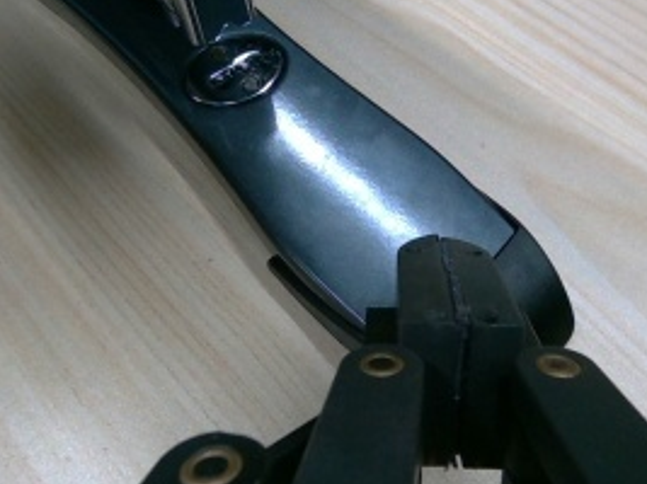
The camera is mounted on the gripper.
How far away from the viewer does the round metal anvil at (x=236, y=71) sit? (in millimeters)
142 mm
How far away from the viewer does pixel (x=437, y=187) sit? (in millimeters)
124 mm
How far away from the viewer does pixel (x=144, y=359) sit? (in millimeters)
126 mm
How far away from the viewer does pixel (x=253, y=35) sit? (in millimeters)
147 mm
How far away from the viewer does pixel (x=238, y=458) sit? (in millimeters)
58 mm
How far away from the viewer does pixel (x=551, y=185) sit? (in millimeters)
141 mm
